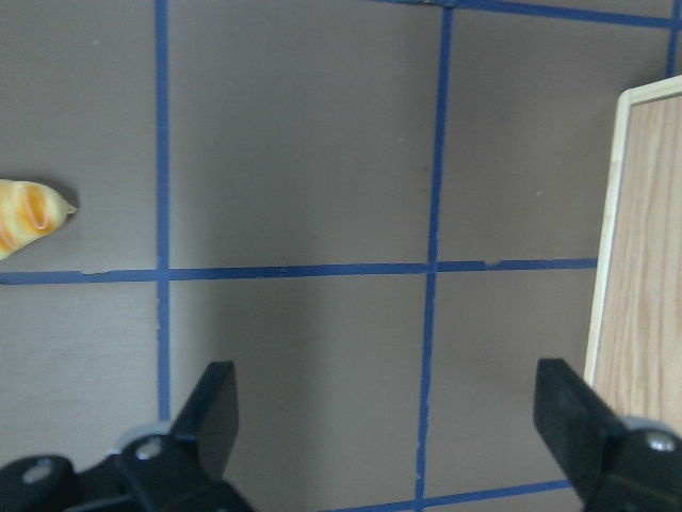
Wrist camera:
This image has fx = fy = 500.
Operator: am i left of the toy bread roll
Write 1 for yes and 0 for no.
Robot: 0
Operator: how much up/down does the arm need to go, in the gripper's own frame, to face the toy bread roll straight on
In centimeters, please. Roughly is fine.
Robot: Around 3 cm up, I think.
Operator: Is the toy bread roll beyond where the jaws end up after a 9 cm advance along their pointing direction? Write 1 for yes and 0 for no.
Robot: 1
